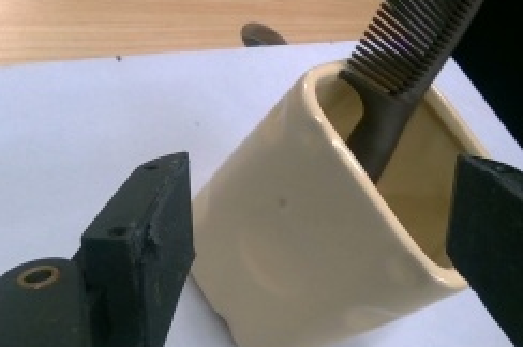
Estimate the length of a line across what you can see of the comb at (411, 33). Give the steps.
Physical size ≈ 2.9 cm
Opposite edges: (378, 15), (449, 55)
Apparent size = √((449 − 378)² + (55 − 15)²) = 81 px
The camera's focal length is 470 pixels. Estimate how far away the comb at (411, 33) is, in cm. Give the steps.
Depth = focal length × physical size ÷ apparent size = 470 × 2.9 ÷ 81 = 16.8 cm
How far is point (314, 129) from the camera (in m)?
0.139
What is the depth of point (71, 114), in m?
0.225
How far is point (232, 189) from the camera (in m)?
0.171
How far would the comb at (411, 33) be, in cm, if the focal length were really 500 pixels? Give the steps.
Depth = focal length × physical size ÷ apparent size = 500 × 2.9 ÷ 81 = 17.9 cm
